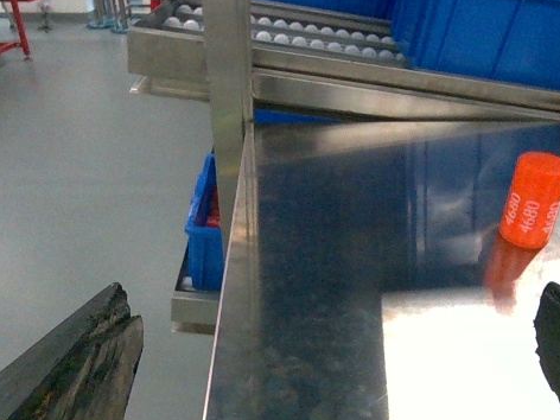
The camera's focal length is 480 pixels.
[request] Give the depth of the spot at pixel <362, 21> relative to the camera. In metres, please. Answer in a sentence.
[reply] The spot at pixel <362, 21> has a depth from the camera of 1.156m.
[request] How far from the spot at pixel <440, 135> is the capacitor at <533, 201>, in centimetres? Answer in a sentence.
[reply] The distance from the capacitor at <533, 201> to the spot at pixel <440, 135> is 28.1cm.
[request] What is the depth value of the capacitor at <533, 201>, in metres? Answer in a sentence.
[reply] The capacitor at <533, 201> lies at roughly 0.437m from the camera.
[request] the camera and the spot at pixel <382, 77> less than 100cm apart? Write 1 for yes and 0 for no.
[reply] 1
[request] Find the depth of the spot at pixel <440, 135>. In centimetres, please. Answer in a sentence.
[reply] Relative to the camera, the spot at pixel <440, 135> sits at a depth of 69.9cm.
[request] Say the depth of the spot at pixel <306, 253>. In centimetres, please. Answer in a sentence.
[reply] The spot at pixel <306, 253> has a depth from the camera of 46.1cm.
